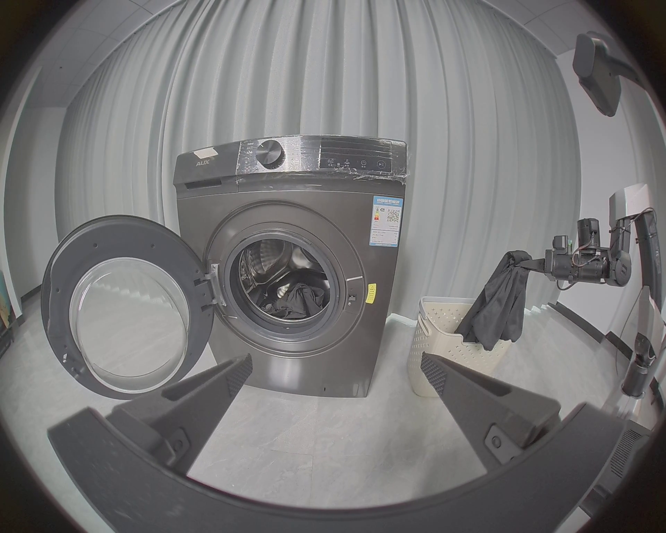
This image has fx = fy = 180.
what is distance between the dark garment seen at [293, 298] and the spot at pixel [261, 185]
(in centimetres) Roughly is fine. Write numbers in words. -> forty-two centimetres
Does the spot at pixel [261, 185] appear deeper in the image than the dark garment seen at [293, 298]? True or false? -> false
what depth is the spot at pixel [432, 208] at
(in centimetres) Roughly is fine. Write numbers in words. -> ninety-one centimetres
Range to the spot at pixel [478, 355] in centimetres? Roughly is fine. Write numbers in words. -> fifty centimetres
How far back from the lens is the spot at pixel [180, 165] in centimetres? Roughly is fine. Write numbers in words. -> thirty-six centimetres
